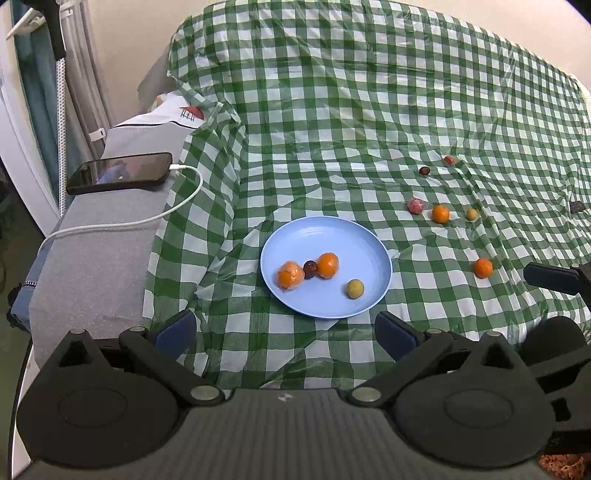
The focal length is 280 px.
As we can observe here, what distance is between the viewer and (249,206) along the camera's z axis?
20.99 inches

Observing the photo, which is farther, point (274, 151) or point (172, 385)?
point (274, 151)

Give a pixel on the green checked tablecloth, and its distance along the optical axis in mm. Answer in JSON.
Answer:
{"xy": [332, 129], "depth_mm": 662}

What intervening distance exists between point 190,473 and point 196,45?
0.779 meters

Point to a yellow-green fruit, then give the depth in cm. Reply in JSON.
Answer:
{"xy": [355, 288], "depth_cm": 38.0}

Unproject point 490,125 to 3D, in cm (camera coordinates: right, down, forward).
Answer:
(64.5, -38.3, 62.9)

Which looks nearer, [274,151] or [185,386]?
[185,386]

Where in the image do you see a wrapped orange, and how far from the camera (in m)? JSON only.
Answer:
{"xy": [291, 275], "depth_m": 0.381}

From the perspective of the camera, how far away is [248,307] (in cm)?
37.8

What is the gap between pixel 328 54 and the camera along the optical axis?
1.896 feet

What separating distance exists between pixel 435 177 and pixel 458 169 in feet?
0.352

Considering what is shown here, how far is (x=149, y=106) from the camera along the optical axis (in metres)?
0.643

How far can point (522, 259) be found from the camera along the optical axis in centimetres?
41.3

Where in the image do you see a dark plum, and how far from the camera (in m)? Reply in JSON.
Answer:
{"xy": [310, 268], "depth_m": 0.397}

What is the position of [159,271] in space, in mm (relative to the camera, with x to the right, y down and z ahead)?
(-139, 28, 276)

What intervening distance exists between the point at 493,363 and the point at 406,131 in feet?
2.438

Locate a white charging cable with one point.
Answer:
[122, 225]

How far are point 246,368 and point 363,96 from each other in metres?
0.675

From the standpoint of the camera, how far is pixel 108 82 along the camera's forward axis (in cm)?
72.6

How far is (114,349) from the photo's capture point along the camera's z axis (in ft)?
0.253

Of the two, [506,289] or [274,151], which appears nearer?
[506,289]

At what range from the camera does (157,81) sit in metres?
0.601
